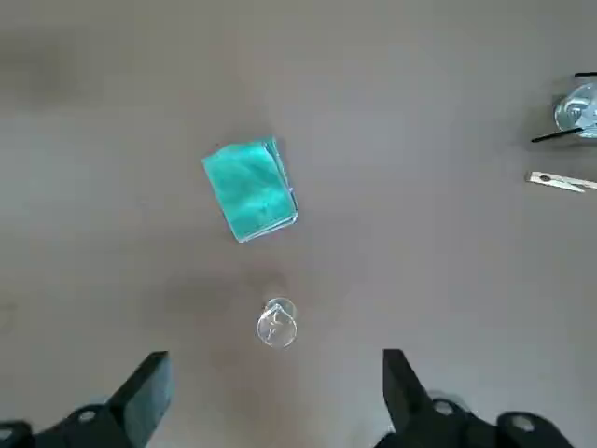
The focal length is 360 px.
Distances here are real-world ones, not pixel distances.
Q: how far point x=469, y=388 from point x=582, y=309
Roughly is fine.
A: Roughly 23 cm.
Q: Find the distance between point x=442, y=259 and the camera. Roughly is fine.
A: I'd estimate 60 cm.
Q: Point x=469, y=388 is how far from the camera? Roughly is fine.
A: That's 63 cm.
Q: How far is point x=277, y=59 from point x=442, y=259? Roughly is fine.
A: About 42 cm.
